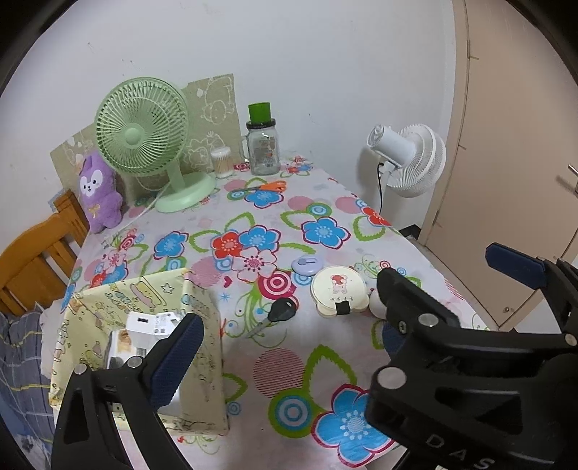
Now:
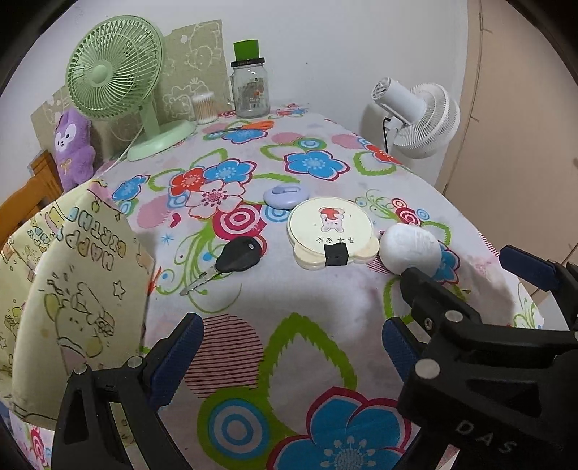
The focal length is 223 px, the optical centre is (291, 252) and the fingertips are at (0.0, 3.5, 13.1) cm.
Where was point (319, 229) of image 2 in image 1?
[332, 292]
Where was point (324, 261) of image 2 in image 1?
[336, 313]
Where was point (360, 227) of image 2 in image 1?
[357, 288]
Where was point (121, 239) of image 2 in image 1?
[207, 306]
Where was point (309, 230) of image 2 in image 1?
[325, 292]
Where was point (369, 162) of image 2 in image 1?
[364, 227]
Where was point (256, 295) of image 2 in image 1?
[296, 335]
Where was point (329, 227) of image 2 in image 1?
[338, 290]
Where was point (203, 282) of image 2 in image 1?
[261, 328]
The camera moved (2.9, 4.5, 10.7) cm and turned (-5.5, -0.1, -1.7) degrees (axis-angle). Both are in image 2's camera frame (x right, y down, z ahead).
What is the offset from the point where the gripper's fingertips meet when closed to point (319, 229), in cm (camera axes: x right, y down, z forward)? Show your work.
Match in image 1: (332, 292)
Lens distortion: small
With the camera's turn undone = (332, 292) rotated by (5.5, 0.1, 1.7) degrees = (331, 271)
Shift in y = 271 − 229 = 42 px
Pixels from centre = 271 − 252 = 19 px
Depth = (focal length × move down − pixels from centre × move ahead) / shift = (223 × 4.5 − 19 × 10.7) / 42 = (1003.5 − 203.3) / 42 = 800.2 / 42 = 19.1 cm
Right of the camera = (x − centre x) × depth / focal length = (319 − 291) × 19.1 / 223 = 2.4 cm
Down from the camera = (y − centre y) × depth / focal length = (229 − 252) × 19.1 / 223 = -2.0 cm
Offset = (right, down, depth) − fingertips = (2.4, -2.0, 19.1) − (0.0, 3.5, 13.1) = (2.4, -5.5, 6.0) cm
Would the fingertips close on that exact spot? no
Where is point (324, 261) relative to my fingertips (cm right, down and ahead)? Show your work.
Match in image 1: (336, 313)
Lens distortion: too large to triangulate
Depth by eye ≈ 16.4 cm
Right of the camera = (x − centre x) × depth / focal length = (324 − 291) × 16.4 / 223 = 2.4 cm
Down from the camera = (y − centre y) × depth / focal length = (261 − 252) × 16.4 / 223 = 0.7 cm
Offset = (right, down, depth) − fingertips = (2.4, 0.7, 16.4) − (0.0, 3.5, 13.1) = (2.4, -2.8, 3.3) cm
Would the fingertips close on that exact spot? no
